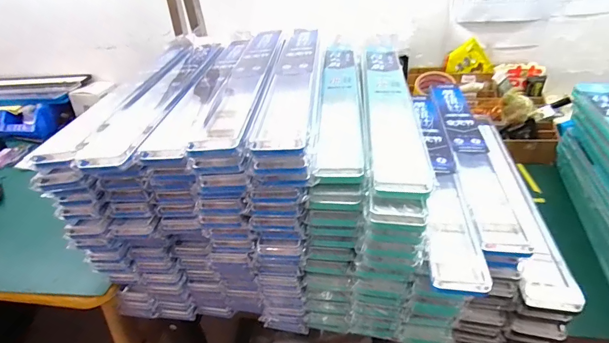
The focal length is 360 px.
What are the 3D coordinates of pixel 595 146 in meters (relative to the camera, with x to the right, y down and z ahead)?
(0.469, -0.041, 0.609)

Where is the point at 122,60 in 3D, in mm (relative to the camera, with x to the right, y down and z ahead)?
(-543, -329, 1036)

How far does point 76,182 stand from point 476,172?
50.4cm

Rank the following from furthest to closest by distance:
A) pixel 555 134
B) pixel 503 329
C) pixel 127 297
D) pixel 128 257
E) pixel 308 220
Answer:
pixel 555 134 > pixel 127 297 > pixel 128 257 > pixel 503 329 > pixel 308 220

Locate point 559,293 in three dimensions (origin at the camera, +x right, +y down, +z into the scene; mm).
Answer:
(283, 135, 420)

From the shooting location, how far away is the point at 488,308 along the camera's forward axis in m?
0.446

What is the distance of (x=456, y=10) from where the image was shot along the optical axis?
0.818 m

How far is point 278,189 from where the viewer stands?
14.68 inches

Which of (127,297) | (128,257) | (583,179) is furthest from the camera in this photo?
(583,179)

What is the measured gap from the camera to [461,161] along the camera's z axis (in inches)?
20.40

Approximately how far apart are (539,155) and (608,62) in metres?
0.295

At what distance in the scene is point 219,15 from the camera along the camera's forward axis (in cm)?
78.7

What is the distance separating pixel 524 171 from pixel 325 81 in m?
0.486

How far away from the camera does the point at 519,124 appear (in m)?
0.781

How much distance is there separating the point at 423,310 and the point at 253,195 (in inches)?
9.62

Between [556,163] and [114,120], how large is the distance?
825mm

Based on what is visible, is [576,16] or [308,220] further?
[576,16]

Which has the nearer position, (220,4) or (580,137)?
(580,137)

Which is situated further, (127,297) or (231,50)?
(231,50)

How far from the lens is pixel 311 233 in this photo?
41.6 centimetres

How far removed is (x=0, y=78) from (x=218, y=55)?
4.333 feet

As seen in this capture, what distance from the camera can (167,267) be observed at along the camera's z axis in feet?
1.637

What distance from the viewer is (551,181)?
764 mm
